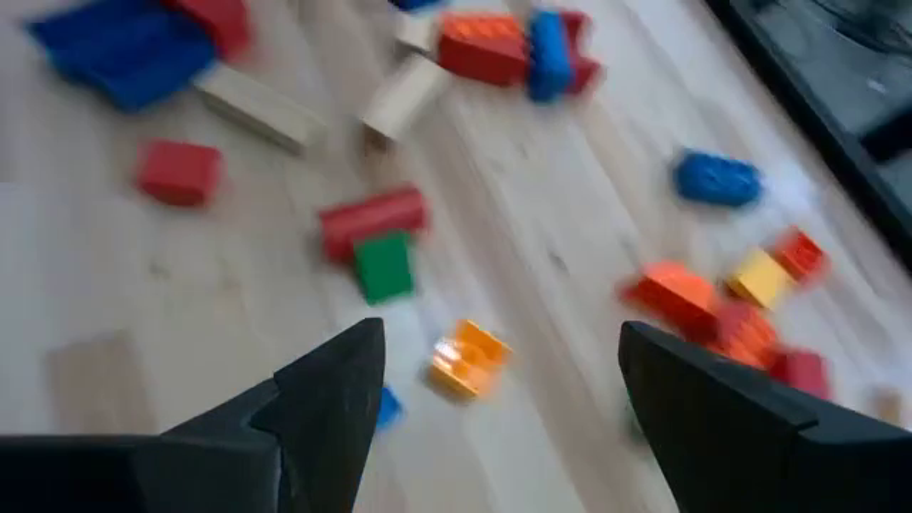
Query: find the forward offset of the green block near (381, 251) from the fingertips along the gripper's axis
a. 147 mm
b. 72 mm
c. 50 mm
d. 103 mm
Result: a
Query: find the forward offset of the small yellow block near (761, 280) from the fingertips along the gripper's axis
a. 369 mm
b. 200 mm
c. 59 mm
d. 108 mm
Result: b
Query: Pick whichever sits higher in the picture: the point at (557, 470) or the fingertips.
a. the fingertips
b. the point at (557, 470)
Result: a
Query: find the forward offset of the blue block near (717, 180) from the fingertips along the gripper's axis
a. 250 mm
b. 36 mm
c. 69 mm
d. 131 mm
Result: a
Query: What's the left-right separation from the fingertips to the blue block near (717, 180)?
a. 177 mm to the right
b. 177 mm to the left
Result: a
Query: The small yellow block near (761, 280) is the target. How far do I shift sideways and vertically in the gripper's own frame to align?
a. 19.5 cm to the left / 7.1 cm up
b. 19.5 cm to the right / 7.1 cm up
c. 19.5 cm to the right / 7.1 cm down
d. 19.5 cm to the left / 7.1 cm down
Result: c
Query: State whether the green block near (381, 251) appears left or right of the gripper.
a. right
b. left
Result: b
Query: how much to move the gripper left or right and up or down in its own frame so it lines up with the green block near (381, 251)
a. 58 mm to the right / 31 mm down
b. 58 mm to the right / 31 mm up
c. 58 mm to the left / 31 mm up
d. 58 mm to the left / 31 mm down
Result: d
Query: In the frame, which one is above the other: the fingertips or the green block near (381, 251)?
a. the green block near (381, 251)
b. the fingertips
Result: a
